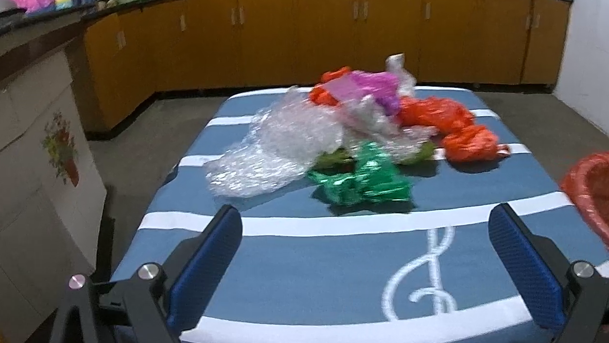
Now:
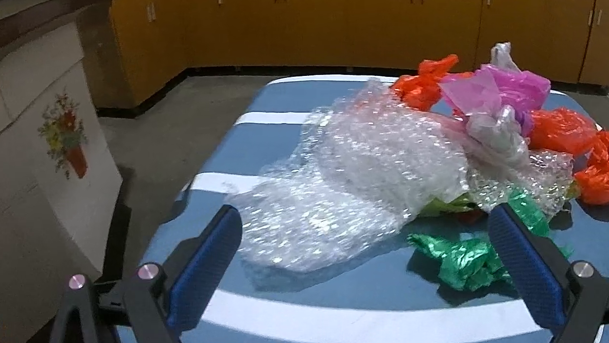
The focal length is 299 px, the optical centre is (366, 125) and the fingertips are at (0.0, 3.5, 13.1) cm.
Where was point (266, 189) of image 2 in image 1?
[227, 156]
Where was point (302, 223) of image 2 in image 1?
[248, 171]
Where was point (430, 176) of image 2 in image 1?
[320, 138]
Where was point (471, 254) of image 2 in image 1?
[340, 178]
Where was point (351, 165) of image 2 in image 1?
[277, 139]
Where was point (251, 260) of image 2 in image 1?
[216, 194]
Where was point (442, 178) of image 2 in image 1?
[327, 139]
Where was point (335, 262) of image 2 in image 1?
[266, 191]
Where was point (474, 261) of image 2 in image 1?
[343, 183]
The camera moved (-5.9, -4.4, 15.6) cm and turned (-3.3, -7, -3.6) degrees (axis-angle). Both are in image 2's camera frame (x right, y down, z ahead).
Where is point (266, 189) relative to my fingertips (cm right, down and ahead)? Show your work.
Match in image 1: (227, 156)
Lens distortion: small
Corrected for the turn = (227, 156) rotated by (3.3, 7, 3.6) degrees = (269, 130)
Shift in y = 130 - 189 = -59 px
Pixels from centre = 130 - 125 = 5 px
Depth = (focal length × move down - pixels from centre × move ahead) / shift = (299 × (-4.4) - 5 × 15.6) / (-59) = (-1315.6 - 78) / (-59) = -1393.6 / (-59) = 23.6 cm
Right of the camera ≈ -8.4 cm
Down from the camera ≈ 5.4 cm
Offset = (right, down, depth) - fingertips = (-8.4, 5.4, 23.6) - (0.0, 3.5, 13.1) = (-8.4, 1.9, 10.5) cm
Between the fingers? no
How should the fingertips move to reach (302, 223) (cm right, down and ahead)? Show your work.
Match in image 1: (248, 171)
Lens distortion: small
Corrected for the turn = (248, 171) rotated by (3.3, 7, 3.6) degrees = (287, 146)
Shift in y = 146 - 223 = -77 px
Pixels from centre = 146 - 125 = 21 px
Depth = (focal length × move down - pixels from centre × move ahead) / shift = (299 × (-4.4) - 21 × 15.6) / (-77) = (-1315.6 - 327.6) / (-77) = -1643.2 / (-77) = 21.3 cm
Right of the camera ≈ -4.9 cm
Down from the camera ≈ 7.3 cm
Offset = (right, down, depth) - fingertips = (-4.9, 7.3, 21.3) - (0.0, 3.5, 13.1) = (-4.9, 3.8, 8.2) cm
Between the fingers? no
